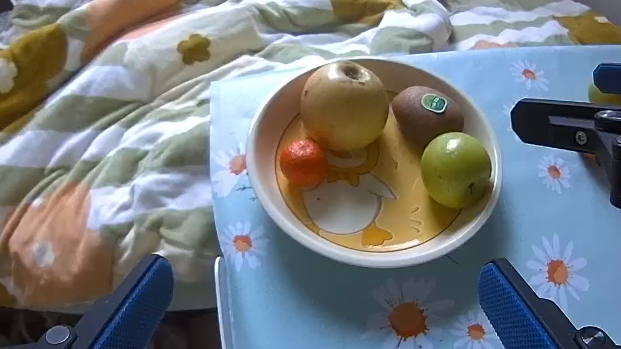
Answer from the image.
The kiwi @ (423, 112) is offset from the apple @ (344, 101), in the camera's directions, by 2.5 inches right, 0.2 inches down and 0.8 inches forward.
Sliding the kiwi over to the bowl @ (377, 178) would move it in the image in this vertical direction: down.
